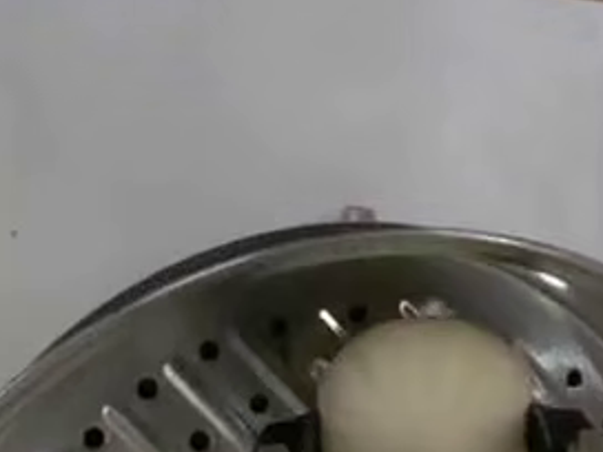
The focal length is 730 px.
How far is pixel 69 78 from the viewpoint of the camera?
38.4cm

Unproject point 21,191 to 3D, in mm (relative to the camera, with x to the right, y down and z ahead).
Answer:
(-138, -16, 382)

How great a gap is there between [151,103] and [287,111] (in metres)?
0.070

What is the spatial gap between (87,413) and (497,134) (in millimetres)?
279

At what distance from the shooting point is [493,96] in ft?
1.361

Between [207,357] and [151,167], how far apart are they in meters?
0.171

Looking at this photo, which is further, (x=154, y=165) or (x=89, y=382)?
(x=154, y=165)

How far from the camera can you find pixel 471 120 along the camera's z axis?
1.350 feet

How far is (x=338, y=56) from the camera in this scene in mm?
403

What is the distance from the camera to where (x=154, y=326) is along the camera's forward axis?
23.2 cm

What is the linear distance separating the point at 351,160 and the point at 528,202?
0.108m

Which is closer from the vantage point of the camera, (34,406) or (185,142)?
(34,406)

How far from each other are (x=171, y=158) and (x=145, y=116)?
25 millimetres

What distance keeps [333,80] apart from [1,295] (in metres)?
0.203

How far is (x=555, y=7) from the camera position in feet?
1.382

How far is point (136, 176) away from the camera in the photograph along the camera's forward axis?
390mm

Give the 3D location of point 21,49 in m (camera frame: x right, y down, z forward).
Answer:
(-0.136, -0.086, 0.380)

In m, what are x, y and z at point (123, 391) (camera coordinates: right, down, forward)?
(-0.055, 0.052, 0.234)

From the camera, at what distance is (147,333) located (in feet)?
0.759

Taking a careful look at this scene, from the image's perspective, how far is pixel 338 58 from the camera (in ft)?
1.323
